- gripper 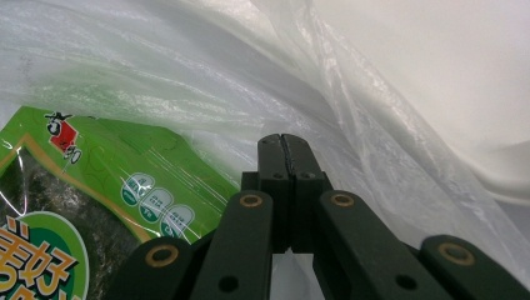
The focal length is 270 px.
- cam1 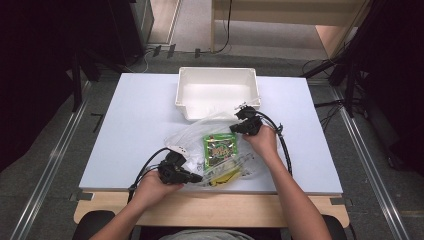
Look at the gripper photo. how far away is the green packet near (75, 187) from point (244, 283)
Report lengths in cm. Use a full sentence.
The Euclidean distance from point (244, 283) to the green packet near (75, 187) measures 9.1 centimeters.

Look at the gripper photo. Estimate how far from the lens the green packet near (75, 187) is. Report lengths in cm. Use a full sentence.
The green packet near (75, 187) has a depth from the camera of 10.5 centimeters.

